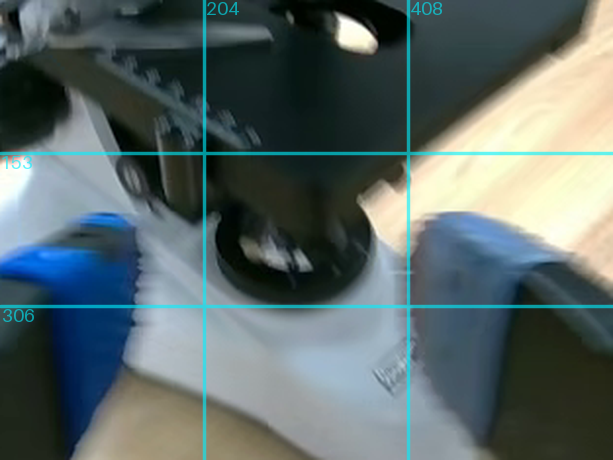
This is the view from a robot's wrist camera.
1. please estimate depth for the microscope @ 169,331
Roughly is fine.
approx. 32cm
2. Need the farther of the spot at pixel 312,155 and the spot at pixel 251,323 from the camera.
the spot at pixel 251,323
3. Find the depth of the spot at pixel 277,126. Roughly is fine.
approx. 20cm
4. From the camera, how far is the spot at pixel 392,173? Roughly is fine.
approx. 20cm
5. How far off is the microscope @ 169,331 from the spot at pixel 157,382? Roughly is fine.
approx. 5cm
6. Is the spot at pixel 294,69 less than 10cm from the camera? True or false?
false
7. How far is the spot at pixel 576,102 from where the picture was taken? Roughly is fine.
approx. 54cm
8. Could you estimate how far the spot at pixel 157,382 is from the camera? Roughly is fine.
approx. 36cm
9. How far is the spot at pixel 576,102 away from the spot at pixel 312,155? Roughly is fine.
approx. 39cm
